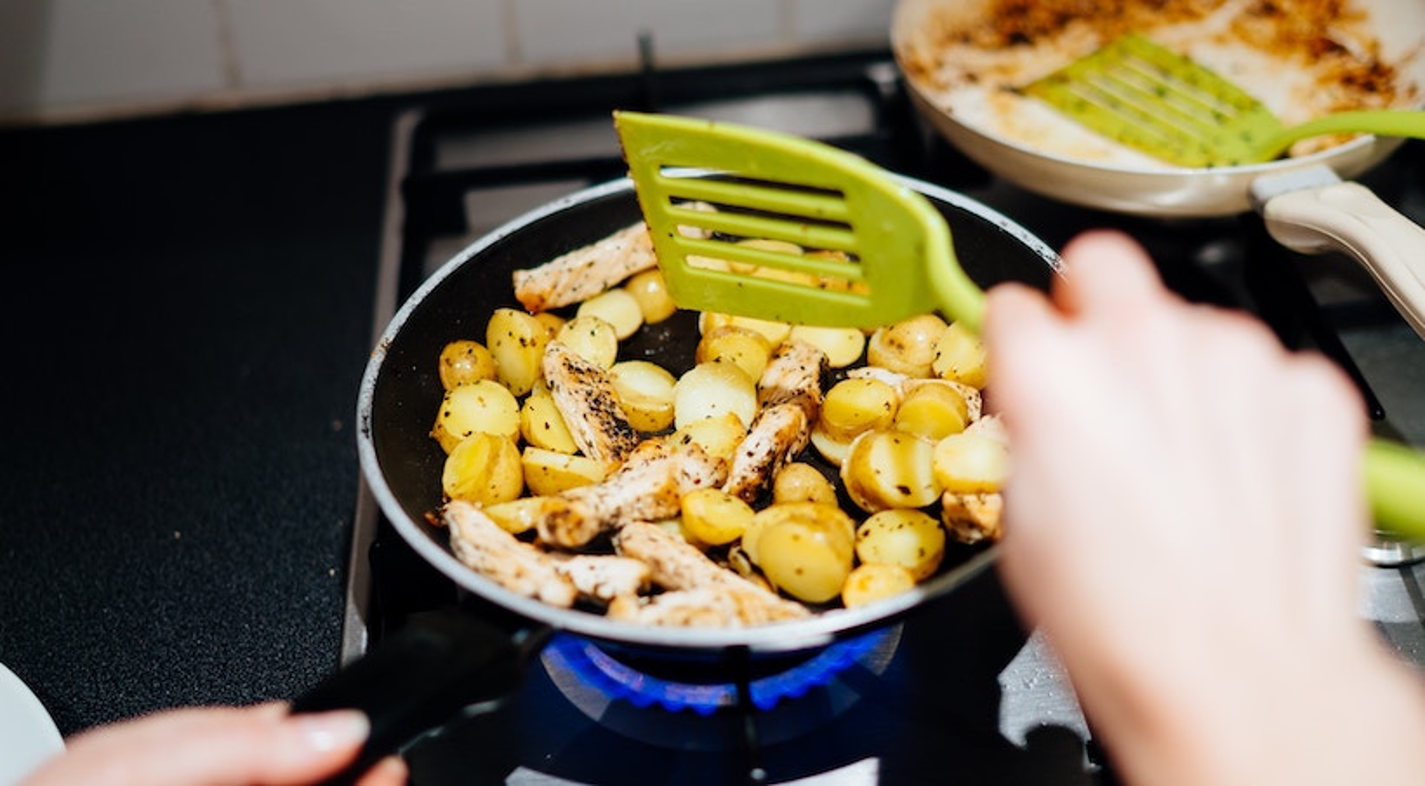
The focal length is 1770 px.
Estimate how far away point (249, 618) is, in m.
0.708
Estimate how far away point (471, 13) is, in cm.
95.7
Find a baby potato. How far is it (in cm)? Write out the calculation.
Position in the image: (805, 550)
Edge pixels: (763, 510), (841, 585)
Size in the image = sqrt((841 - 763)^2 + (585 - 510)^2) = 108 px
True size: about 3.8 cm
Depth = focal length * true size / size in the image = 1770 * 3.8 / 108 = 62.3 cm
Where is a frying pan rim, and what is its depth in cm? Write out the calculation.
Position in the image: (596, 623)
Edge pixels: (357, 446), (993, 545)
Size in the image = sqrt((993 - 357)^2 + (545 - 446)^2) = 644 px
True size: about 20.4 cm
Depth = focal length * true size / size in the image = 1770 * 20.4 / 644 = 56.1 cm
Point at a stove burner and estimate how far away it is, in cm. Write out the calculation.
Position in the image: (704, 692)
Edge pixels: (551, 665), (885, 640)
Size in the image = sqrt((885 - 551)^2 + (665 - 640)^2) = 335 px
True size: about 12.1 cm
Depth = focal length * true size / size in the image = 1770 * 12.1 / 335 = 63.9 cm
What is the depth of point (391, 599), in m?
0.654
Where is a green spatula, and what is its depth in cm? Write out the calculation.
Position in the image: (798, 213)
Edge pixels: (624, 153), (982, 299)
Size in the image = sqrt((982 - 624)^2 + (299 - 153)^2) = 387 px
True size: about 13.5 cm
Depth = focal length * true size / size in the image = 1770 * 13.5 / 387 = 61.7 cm
